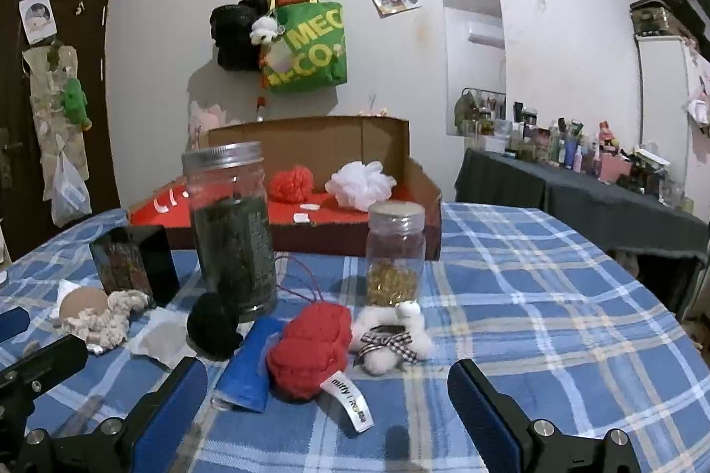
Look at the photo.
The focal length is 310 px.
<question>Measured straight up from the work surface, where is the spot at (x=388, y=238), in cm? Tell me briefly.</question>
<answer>Its height is 5.7 cm.</answer>
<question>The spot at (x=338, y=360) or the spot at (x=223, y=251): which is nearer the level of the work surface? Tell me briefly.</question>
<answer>The spot at (x=338, y=360) is lower.</answer>
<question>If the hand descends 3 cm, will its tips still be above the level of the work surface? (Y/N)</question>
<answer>Y.</answer>
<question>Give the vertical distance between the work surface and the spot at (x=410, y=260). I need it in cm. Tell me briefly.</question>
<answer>It's 4.0 cm up.</answer>
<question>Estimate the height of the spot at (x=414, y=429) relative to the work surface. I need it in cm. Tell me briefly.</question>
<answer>Its height is 0.0 cm.</answer>
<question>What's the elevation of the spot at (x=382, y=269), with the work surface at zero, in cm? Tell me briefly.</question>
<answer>It's 3.2 cm up.</answer>
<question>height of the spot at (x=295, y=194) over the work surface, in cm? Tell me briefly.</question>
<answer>Its height is 1.7 cm.</answer>
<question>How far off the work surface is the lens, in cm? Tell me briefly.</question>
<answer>It's 13.8 cm up.</answer>
